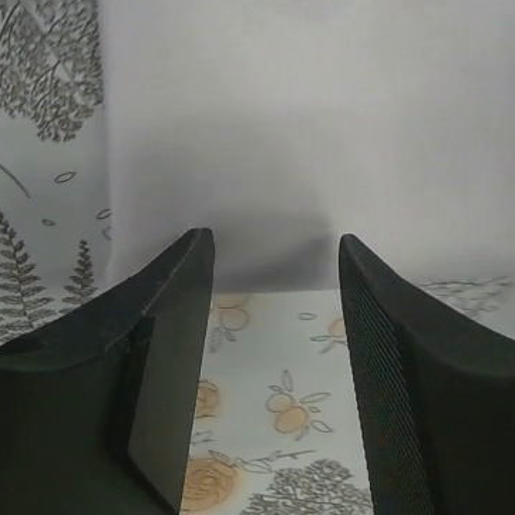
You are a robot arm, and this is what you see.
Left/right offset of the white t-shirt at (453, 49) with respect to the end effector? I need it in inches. right: 2.2 inches
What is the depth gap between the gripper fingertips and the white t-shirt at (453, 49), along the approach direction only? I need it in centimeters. approximately 6.1 centimeters
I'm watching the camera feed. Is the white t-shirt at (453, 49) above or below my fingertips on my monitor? above
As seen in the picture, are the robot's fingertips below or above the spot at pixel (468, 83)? below
